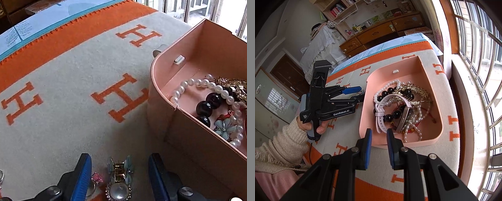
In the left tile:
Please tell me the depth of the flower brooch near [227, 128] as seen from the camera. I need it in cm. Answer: 12.0 cm
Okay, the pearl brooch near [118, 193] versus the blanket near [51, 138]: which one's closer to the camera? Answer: the pearl brooch
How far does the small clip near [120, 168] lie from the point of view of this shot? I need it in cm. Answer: 12.1 cm
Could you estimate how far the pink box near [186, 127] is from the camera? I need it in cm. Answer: 10.1 cm
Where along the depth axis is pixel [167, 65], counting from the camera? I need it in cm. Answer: 14.5 cm
